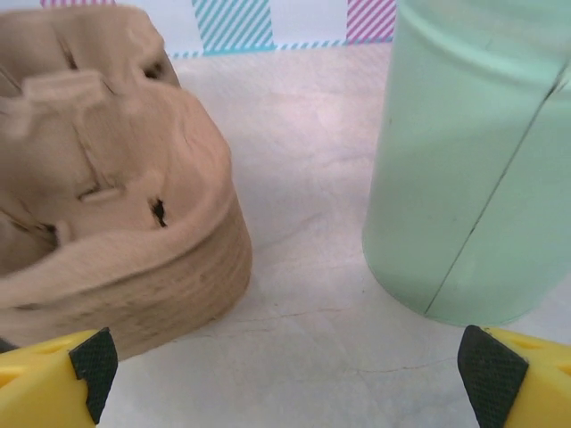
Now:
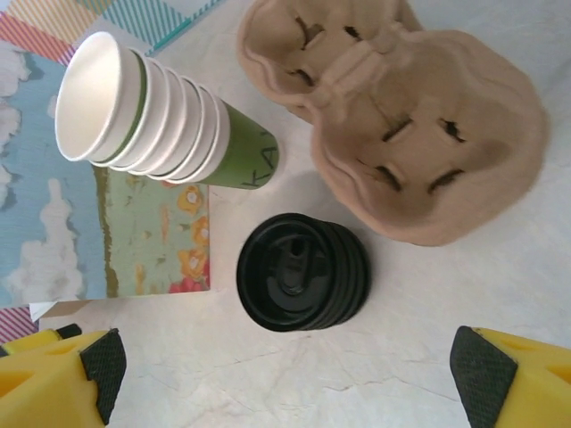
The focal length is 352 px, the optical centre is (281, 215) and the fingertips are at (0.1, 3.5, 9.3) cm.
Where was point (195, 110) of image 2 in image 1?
out of view
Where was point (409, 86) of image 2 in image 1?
[132, 144]
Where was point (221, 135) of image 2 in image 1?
out of view
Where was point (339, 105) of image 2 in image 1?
[23, 114]
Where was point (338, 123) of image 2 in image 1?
[12, 137]
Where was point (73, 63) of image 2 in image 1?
out of view
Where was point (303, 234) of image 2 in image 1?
out of view
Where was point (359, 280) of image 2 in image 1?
out of view
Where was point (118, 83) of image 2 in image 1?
out of view
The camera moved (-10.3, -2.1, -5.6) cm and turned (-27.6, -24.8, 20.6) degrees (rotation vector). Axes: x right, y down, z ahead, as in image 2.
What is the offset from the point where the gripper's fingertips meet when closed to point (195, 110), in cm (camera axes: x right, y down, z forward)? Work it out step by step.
In image 1: out of view, so can't triangulate
Depth ≈ 25.8 cm
Right of the camera = (x − centre x) × depth ÷ focal length = (195 − 281) × 25.8 ÷ 352 = -6.3 cm
Down from the camera = (y − centre y) × depth ÷ focal length = (110 − 215) × 25.8 ÷ 352 = -7.7 cm
From the fingertips = (right, down, depth) − fingertips = (-6.3, -7.7, 25.8) − (0.1, 3.5, 9.3) = (-6.4, -11.2, 16.5) cm
Would the fingertips close on that exact spot? no
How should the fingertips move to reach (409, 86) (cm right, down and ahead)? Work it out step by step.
In image 1: (132, 144)
Lens distortion: small
Corrected for the turn = (132, 144) rotated by (27.6, 24.8, -20.6) degrees = (230, -6)
Parallax in x = 230 − 409 = -179 px
Pixels from centre = 230 − 281 = -51 px
Depth = (focal length × move right − pixels from centre × move ahead) ÷ parallax = (352 × (-10.3) − (-51) × (-5.6)) ÷ (-179) = (-3625.6 − 285.6) ÷ (-179) = -3911.2 ÷ (-179) = 21.9 cm
Right of the camera = (x − centre x) × depth ÷ focal length = (409 − 281) × 21.9 ÷ 352 = 8.0 cm
Down from the camera = (y − centre y) × depth ÷ focal length = (86 − 215) × 21.9 ÷ 352 = -8.0 cm
From the fingertips = (right, down, depth) − fingertips = (8.0, -8.0, 21.9) − (0.1, 3.5, 9.3) = (7.9, -11.5, 12.6) cm
Would the fingertips close on that exact spot? no
